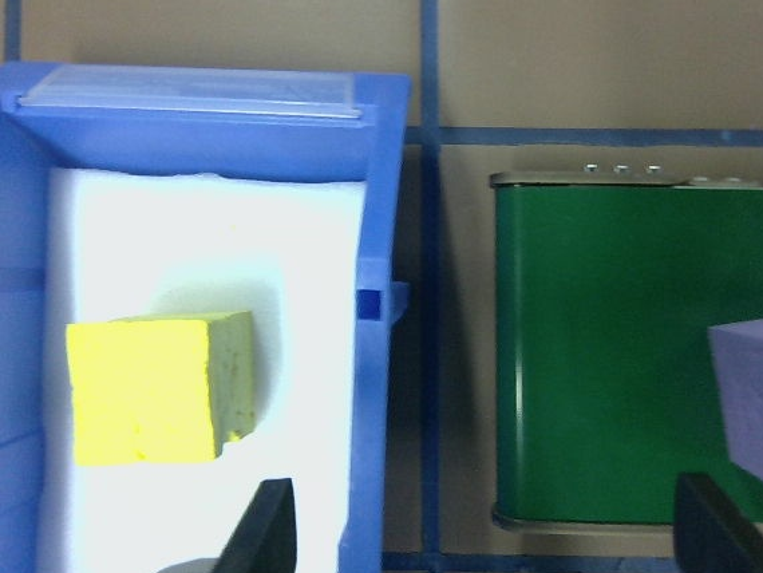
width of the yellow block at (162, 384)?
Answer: 7.6 centimeters.
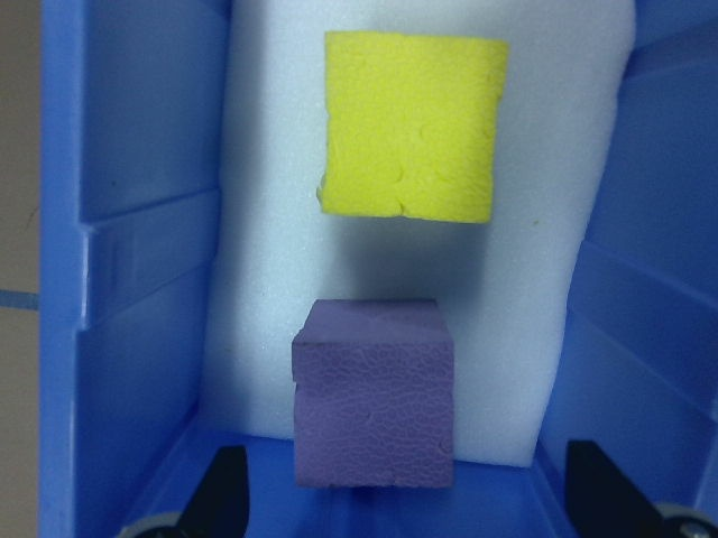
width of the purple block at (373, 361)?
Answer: 5.6 centimeters.
